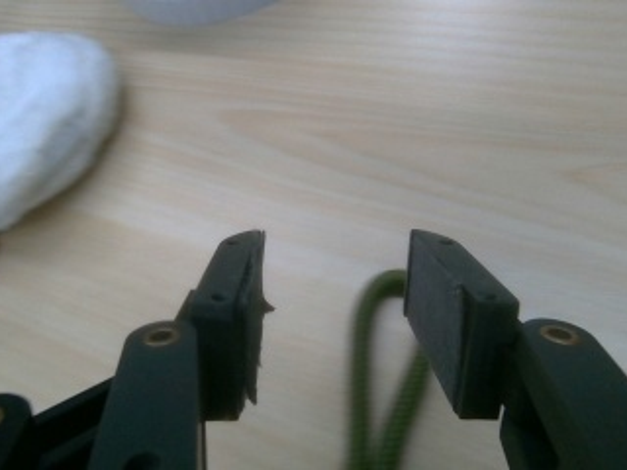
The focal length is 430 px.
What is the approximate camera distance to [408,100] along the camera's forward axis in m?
0.18

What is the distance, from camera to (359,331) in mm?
143

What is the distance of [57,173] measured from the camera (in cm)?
18.6

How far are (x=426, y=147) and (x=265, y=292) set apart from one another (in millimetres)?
84

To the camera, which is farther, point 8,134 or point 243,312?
point 8,134

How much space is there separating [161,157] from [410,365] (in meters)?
0.14

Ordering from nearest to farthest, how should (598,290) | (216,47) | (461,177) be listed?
(598,290) < (461,177) < (216,47)

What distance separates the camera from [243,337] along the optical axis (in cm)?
7.3

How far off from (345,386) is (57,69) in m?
0.19

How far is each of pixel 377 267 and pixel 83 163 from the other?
143mm

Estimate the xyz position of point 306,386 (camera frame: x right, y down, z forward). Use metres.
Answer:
(-0.002, 0.051, 0.142)

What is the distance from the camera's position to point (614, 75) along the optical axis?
163 mm

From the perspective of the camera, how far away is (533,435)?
2.60 inches

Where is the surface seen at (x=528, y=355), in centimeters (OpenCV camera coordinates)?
(3.3, 1.9, 6.7)

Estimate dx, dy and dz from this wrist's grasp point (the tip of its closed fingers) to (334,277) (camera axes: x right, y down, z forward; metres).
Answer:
(0.003, 0.009, 0.042)

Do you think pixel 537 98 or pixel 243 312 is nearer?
pixel 243 312

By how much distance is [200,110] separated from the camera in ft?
0.66

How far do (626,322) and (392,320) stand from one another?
68mm

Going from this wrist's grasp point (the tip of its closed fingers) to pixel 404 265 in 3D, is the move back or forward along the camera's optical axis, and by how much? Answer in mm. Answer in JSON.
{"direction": "forward", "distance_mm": 38}

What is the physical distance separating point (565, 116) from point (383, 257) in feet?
0.28

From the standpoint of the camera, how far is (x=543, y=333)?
0.07 meters

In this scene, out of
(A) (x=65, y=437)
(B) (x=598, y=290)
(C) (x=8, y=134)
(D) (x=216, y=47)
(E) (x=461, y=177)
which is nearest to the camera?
(A) (x=65, y=437)

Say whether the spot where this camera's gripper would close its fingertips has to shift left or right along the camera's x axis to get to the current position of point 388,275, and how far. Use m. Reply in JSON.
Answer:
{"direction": "right", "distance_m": 0.021}

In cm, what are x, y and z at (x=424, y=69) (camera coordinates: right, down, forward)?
(4.7, -7.1, 18.3)

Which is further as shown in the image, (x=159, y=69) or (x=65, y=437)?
(x=159, y=69)

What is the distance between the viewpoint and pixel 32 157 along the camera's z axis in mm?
175

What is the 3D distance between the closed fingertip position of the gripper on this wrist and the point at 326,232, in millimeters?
51
